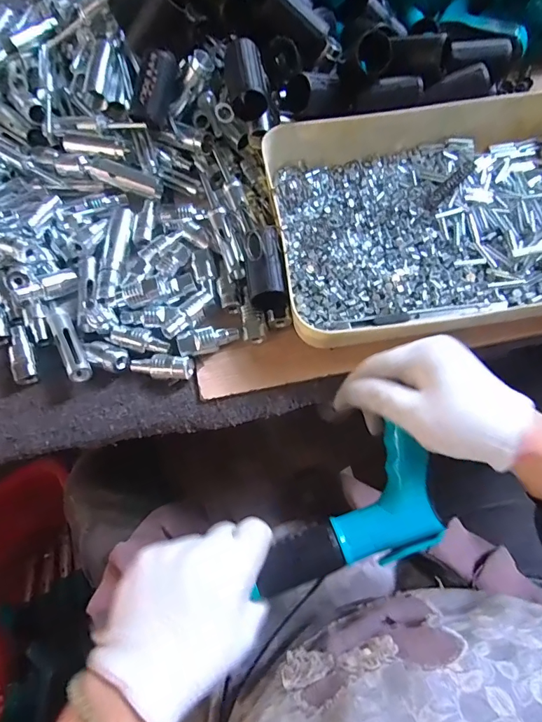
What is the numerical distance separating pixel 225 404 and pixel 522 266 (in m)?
0.27

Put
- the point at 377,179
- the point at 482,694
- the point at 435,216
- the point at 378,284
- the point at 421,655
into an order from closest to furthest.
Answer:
the point at 482,694 < the point at 421,655 < the point at 378,284 < the point at 435,216 < the point at 377,179

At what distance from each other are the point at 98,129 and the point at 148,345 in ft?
0.80

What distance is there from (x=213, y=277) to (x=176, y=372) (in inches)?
3.77

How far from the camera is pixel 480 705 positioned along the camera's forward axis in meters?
0.20

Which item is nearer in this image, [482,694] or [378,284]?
[482,694]

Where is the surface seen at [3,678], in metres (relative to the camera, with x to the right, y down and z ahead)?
(-0.495, 0.587, 0.784)

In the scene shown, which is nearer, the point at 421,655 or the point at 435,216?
the point at 421,655

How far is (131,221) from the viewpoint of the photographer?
0.42 meters

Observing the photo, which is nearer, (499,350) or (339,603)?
(499,350)

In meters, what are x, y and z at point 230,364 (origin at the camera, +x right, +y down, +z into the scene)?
(-0.035, 0.003, 0.364)

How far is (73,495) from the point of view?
0.49 meters

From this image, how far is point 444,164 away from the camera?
1.402ft

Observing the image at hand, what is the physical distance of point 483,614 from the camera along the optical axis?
0.852ft

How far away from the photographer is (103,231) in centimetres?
41.1

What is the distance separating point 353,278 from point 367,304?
0.99 inches

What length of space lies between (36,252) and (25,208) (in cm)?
5.7

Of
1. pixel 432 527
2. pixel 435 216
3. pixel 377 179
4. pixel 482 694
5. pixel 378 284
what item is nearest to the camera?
pixel 482 694

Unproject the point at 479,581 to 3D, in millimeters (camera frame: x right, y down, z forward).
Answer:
(202, 213, 411)

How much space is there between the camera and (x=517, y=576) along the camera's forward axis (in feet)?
1.36

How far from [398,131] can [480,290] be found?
0.646 ft

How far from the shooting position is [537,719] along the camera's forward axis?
0.19m

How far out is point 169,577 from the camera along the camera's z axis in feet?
0.86
